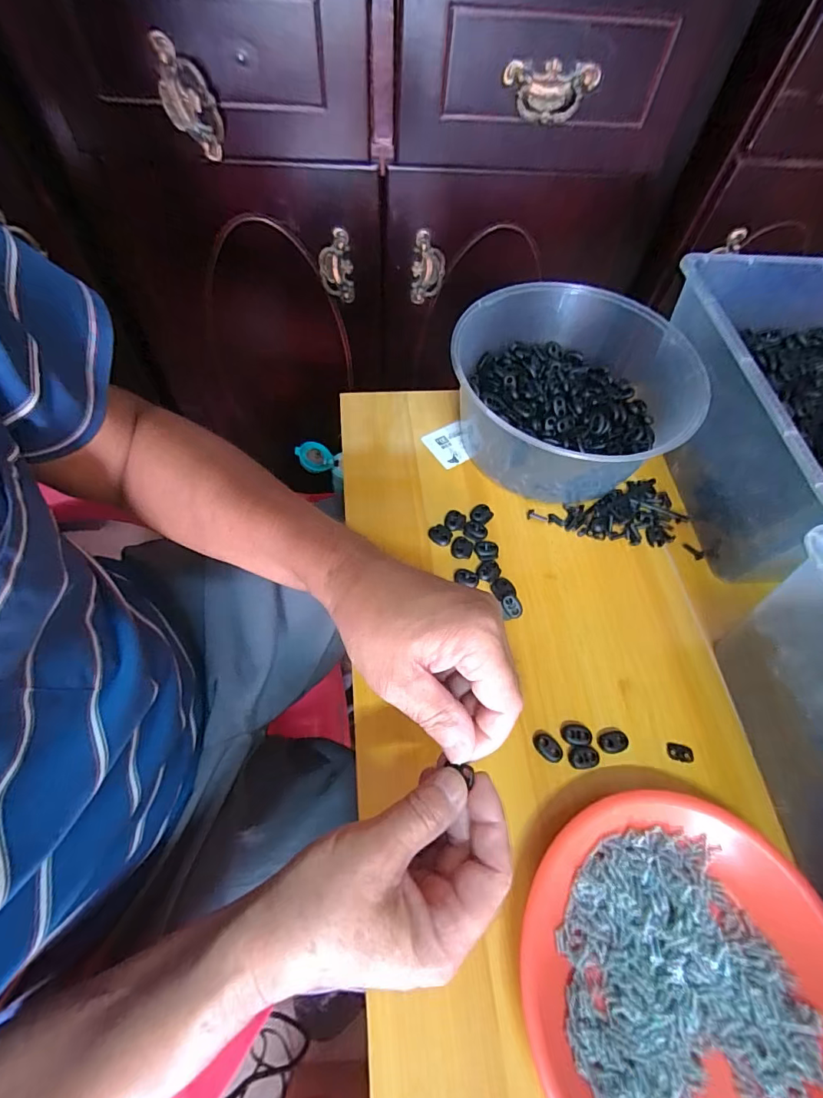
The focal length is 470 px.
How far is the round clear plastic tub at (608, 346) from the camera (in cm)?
46.7
